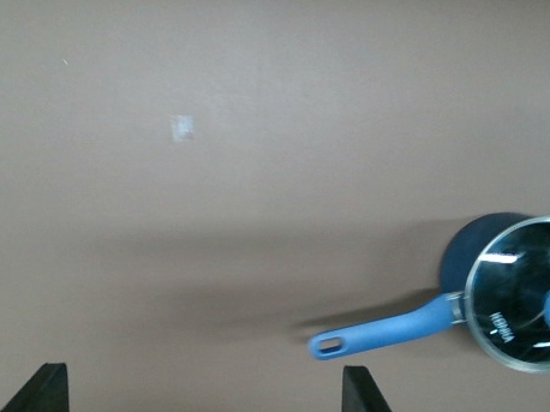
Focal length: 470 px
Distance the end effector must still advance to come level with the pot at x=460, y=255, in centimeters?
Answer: 36.1cm
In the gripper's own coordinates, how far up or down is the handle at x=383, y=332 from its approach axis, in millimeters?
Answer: 104mm down
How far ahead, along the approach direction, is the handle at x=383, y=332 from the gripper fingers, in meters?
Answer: 0.311m
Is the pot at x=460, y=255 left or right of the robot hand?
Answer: right
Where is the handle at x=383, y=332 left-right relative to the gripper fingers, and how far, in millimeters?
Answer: 163mm right
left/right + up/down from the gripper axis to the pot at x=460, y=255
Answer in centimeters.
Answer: 26.4cm right, 3.4cm down
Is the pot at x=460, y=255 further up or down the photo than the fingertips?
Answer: up
